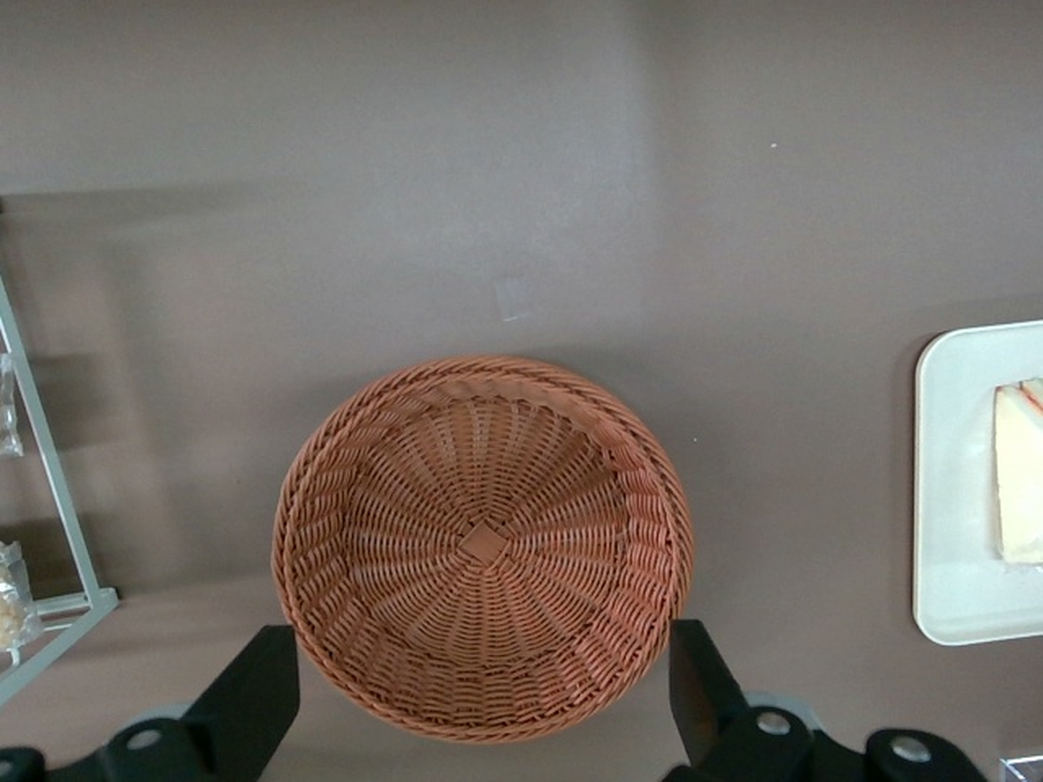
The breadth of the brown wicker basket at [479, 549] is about 11.5 inches.
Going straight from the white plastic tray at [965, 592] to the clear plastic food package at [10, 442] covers 29.9 inches.
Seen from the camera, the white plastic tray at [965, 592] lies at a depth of 20.6 inches.
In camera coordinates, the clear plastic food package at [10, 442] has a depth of 18.3 inches.
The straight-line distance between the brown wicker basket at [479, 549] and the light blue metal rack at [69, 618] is 12.9 inches.
